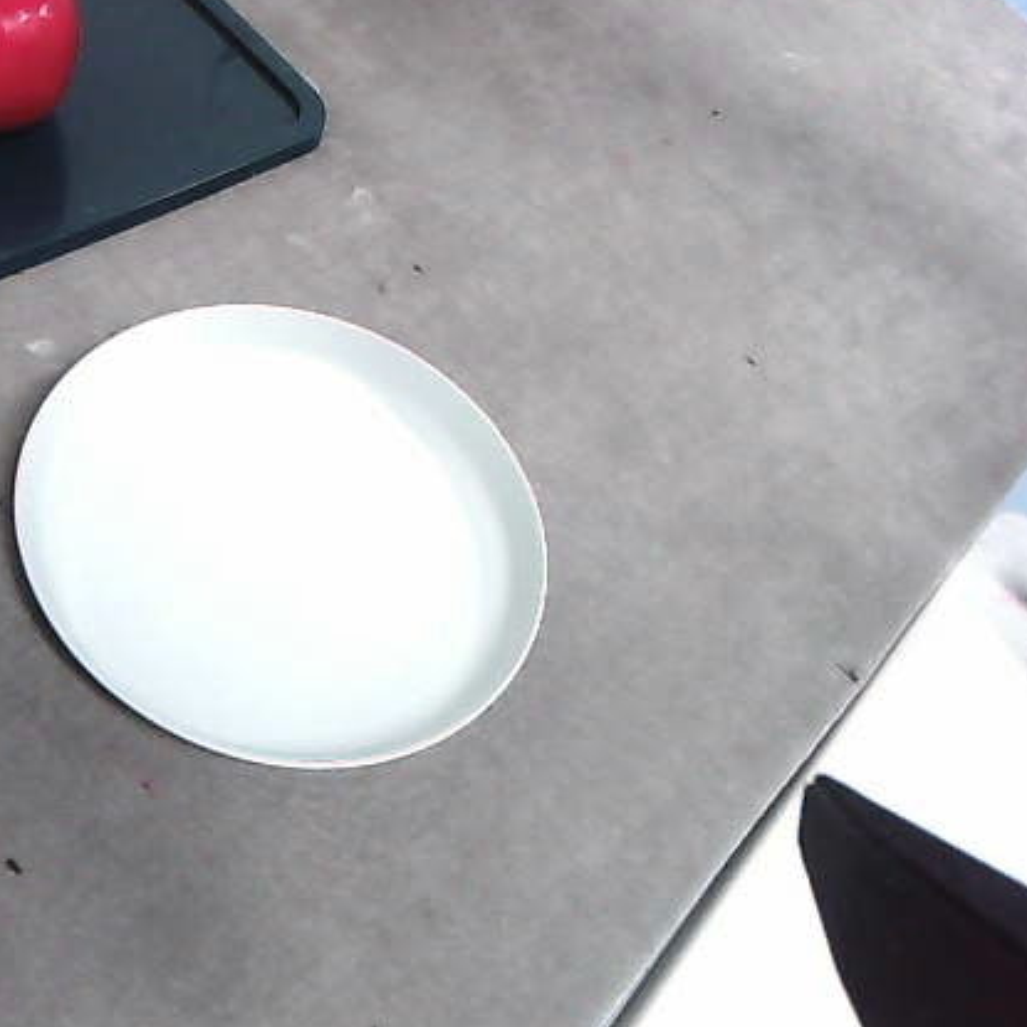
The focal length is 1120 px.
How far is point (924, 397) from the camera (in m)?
0.57
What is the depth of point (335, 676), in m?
0.38
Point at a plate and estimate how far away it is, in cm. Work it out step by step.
Position in the image: (280, 530)
Endpoints: (24, 451), (538, 622)
Size in pixels = sqrt((538 - 24)^2 + (622 - 451)^2) = 542 px
Physical size ≈ 18.7 cm
Distance from the camera = focal length * physical size / size in pixels = 1120 * 18.7 / 542 = 38.6 cm
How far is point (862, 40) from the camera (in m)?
0.75
